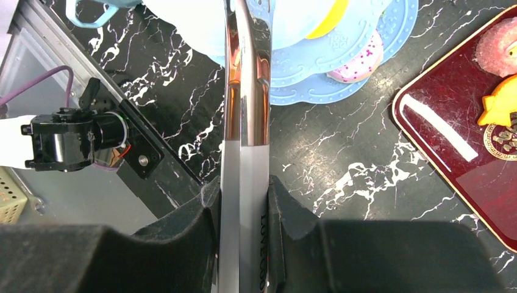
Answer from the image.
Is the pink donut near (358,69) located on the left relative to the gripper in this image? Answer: No
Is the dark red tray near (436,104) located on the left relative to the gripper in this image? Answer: No
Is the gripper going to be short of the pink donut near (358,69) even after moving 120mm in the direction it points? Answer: Yes
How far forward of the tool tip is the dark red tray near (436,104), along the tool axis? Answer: 154mm ahead.
